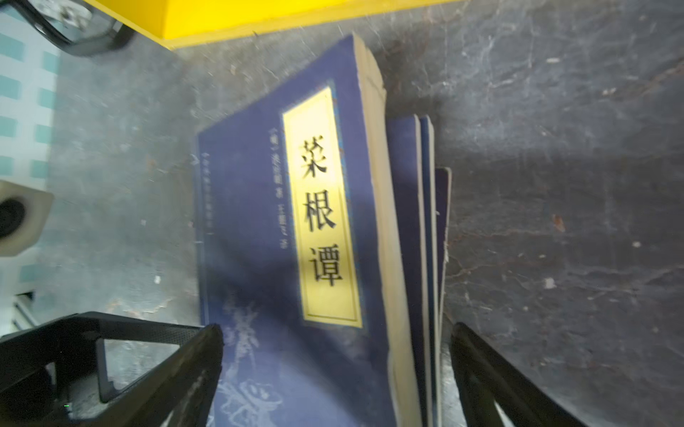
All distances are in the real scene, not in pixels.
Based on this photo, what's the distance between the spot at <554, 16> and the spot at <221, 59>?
8.9 inches

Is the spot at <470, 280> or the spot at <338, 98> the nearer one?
the spot at <338, 98>

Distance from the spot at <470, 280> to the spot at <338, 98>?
4.1 inches

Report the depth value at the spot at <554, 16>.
4.3 inches

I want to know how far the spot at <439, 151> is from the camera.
5.0 inches

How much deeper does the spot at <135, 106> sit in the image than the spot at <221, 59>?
2.5 inches

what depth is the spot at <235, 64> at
7.8 inches

